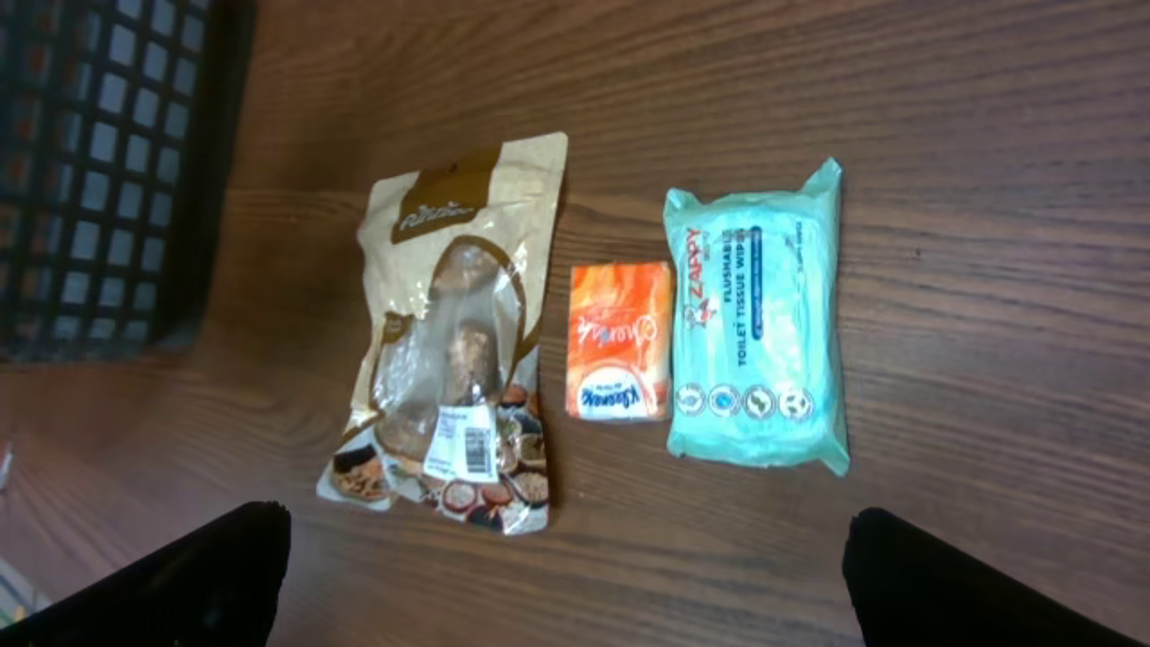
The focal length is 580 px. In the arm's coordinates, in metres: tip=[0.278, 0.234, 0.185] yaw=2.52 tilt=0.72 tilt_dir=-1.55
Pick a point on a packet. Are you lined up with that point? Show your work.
Packet: pixel (760, 419)
Going straight down, the gripper lands at: (764, 449)
Offset right in the image: about -0.002 m
Offset up in the image: about 0.012 m
Image right, in the arm's axes = (cos(yaw), sin(yaw)) = (cos(2.52), sin(2.52)) = (-0.813, 0.582)
Image up, in the arm's axes = (-sin(yaw), cos(yaw)) = (-0.582, -0.813)
Move = offset right * image right + offset up * image up = -0.002 * (-0.813, 0.582) + 0.012 * (-0.582, -0.813) = (-0.005, -0.011) m
New position = tip + move = (0.278, 0.234) + (-0.005, -0.011) = (0.273, 0.223) m
Distance to move = sqrt((-0.005)^2 + (-0.011)^2) = 0.012 m
Lined up (within 0.02 m)? 0.012 < 0.02, so yes
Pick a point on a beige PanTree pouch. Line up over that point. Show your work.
Beige PanTree pouch: pixel (441, 446)
Going straight down, the gripper lands at: (764, 449)
Offset right in the image: about -0.169 m
Offset up in the image: about -0.006 m
Image right, in the arm's axes = (cos(yaw), sin(yaw)) = (cos(2.52), sin(2.52)) = (-0.813, 0.582)
Image up, in the arm's axes = (-sin(yaw), cos(yaw)) = (-0.582, -0.813)
Move = offset right * image right + offset up * image up = -0.169 * (-0.813, 0.582) + (-0.006) * (-0.582, -0.813) = (0.141, -0.093) m
New position = tip + move = (0.278, 0.234) + (0.141, -0.093) = (0.419, 0.141) m
Distance to move = sqrt(0.141^2 + (-0.093)^2) = 0.169 m
Lined up before moving (within 0.02 m)? 0.169 >= 0.02, so no
